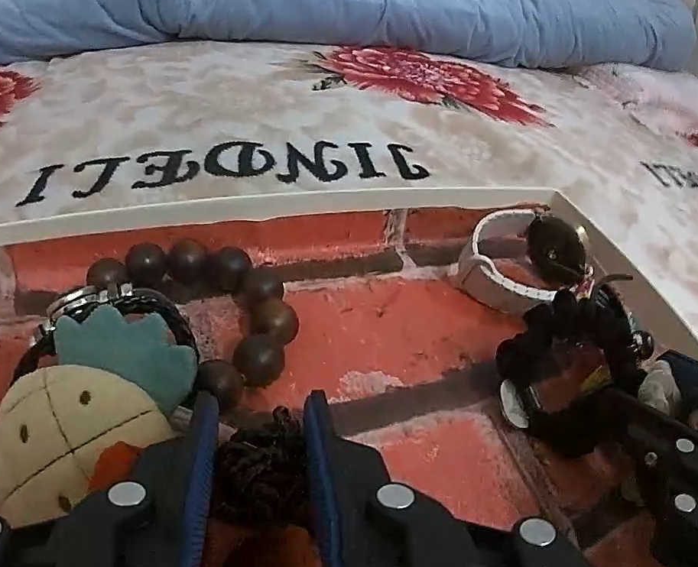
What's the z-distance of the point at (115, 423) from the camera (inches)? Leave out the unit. 3.9
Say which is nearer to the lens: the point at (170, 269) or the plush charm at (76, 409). plush charm at (76, 409)
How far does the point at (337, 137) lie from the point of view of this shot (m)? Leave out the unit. 0.346
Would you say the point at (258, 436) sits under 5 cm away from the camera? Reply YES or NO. NO.
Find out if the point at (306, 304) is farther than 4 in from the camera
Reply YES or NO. YES.
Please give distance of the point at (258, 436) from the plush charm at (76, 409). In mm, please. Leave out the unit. 46
